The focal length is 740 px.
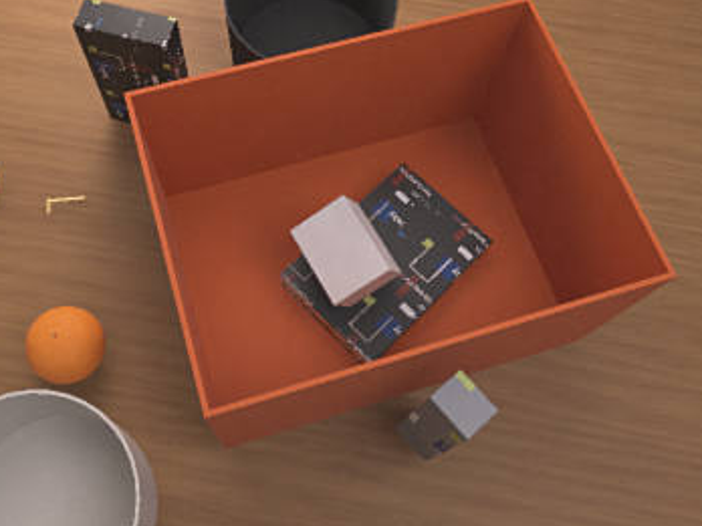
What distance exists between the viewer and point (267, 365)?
0.791 meters

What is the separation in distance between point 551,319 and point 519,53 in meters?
0.292

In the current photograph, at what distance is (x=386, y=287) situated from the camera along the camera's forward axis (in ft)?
2.637

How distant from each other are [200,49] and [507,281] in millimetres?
479

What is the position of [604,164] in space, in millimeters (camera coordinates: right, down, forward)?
(226, -89, 674)

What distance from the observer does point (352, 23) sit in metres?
0.953

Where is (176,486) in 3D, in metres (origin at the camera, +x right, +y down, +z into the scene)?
(-0.177, 0.226, 0.744)

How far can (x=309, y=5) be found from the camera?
0.958 m

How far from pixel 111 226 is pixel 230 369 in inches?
8.65

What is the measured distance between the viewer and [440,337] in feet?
2.688

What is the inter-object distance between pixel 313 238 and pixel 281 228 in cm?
11.9

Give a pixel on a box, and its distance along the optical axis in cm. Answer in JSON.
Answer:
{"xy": [446, 418], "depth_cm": 60.7}

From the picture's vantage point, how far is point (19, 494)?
28.49 inches

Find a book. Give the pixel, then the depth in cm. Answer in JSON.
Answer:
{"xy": [420, 254], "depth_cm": 82.0}

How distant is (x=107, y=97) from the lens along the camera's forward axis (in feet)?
2.730

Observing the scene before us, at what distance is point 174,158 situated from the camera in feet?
2.529
